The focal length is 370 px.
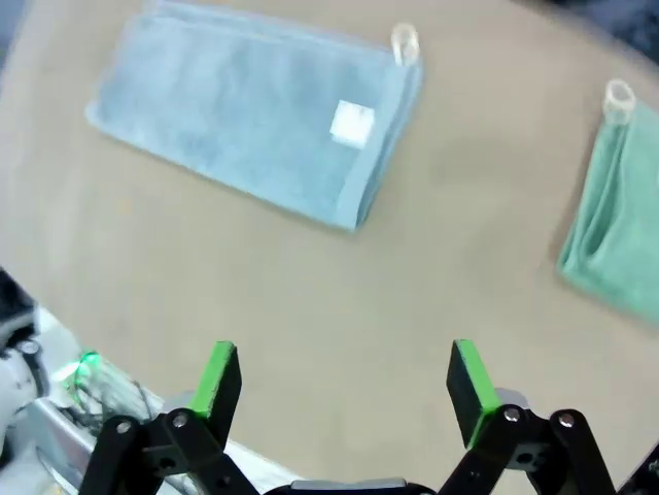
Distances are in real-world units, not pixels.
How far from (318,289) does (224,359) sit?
0.788ft

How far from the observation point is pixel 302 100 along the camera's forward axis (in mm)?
328

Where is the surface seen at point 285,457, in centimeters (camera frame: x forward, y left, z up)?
(42.0, 5.7, -25.0)

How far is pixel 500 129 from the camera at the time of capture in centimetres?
29.0

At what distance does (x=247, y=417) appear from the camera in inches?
16.56

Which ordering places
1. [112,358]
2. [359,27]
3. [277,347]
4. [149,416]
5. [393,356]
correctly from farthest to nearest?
[149,416]
[112,358]
[277,347]
[393,356]
[359,27]

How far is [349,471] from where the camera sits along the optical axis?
0.401 metres

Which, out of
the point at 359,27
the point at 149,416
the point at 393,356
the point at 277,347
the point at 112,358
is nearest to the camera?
the point at 359,27

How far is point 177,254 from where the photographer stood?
0.397 meters

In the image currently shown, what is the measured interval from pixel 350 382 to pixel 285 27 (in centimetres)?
36.5

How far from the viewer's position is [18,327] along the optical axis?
58.68 inches

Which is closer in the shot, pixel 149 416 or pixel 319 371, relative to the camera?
pixel 319 371

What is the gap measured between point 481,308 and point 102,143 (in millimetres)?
476

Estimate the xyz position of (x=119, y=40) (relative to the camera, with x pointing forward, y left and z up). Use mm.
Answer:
(367, 271, 277)

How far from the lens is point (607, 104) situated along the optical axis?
0.256m

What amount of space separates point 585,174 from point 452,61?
0.157 m

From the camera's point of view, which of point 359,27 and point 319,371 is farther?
point 319,371

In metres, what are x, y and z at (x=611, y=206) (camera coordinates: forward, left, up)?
(0.257, -0.241, 0.043)

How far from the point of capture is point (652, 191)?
0.239 metres

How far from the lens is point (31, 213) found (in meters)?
0.466

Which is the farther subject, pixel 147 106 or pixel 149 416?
pixel 149 416

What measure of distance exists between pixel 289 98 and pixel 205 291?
22.2 centimetres

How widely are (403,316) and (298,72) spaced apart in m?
0.250
